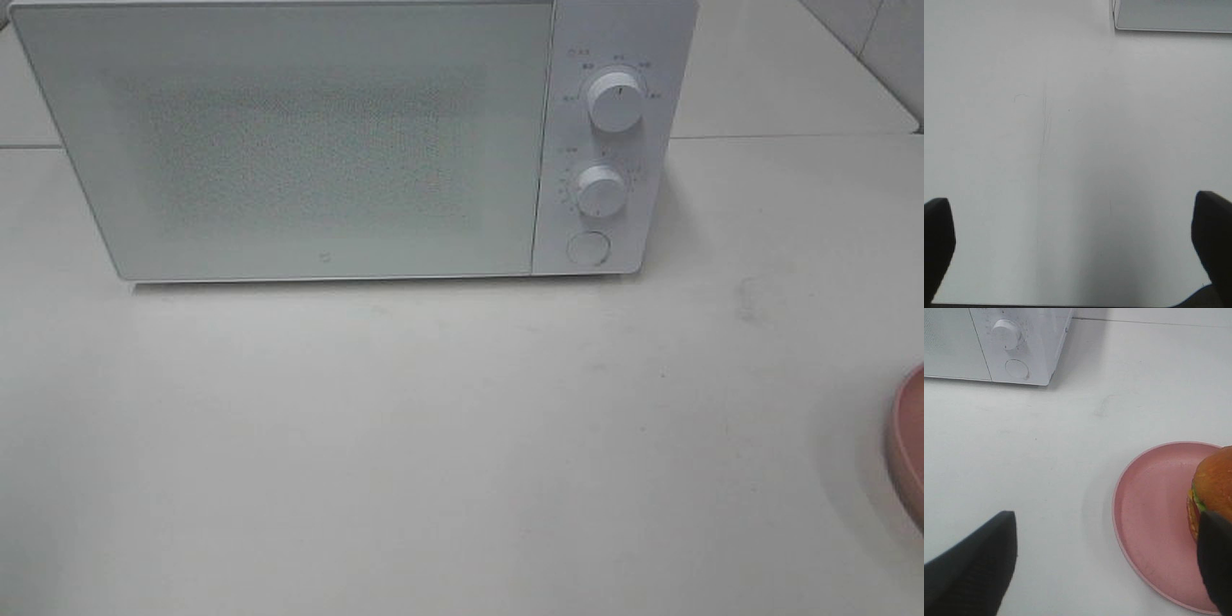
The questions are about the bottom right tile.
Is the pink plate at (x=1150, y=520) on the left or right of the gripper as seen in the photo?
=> right
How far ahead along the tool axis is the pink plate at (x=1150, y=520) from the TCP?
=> 22.2 centimeters
